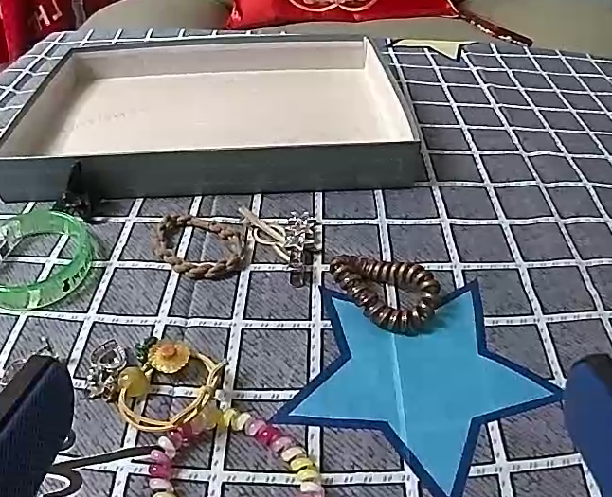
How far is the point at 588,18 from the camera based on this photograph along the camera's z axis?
90.3 centimetres

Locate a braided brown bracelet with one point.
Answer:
[204,246]

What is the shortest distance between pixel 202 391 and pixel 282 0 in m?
0.878

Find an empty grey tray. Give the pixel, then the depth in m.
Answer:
[210, 170], 0.370 m

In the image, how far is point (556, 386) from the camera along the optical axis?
0.850 feet

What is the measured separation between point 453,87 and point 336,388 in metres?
0.363

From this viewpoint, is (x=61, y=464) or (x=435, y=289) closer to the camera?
(x=61, y=464)

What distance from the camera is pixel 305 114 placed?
468 mm

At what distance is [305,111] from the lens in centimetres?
47.1

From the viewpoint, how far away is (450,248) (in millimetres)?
341

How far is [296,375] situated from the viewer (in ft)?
0.884

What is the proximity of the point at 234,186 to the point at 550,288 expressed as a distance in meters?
0.208

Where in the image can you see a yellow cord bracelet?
(171, 386)

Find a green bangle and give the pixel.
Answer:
(34,259)

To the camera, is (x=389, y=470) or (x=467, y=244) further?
(x=467, y=244)

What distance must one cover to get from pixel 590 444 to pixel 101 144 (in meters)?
0.410

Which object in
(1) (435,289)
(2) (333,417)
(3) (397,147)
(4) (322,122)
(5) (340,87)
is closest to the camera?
(2) (333,417)

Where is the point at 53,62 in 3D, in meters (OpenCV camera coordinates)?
(-0.285, -0.204, 0.587)

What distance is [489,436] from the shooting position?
24.0 centimetres

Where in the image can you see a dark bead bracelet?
(386, 292)

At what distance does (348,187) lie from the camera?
15.18 inches

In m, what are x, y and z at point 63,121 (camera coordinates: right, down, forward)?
(-0.207, -0.105, 0.458)

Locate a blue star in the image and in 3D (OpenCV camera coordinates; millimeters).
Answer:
(412,393), at (49, 67, 261)
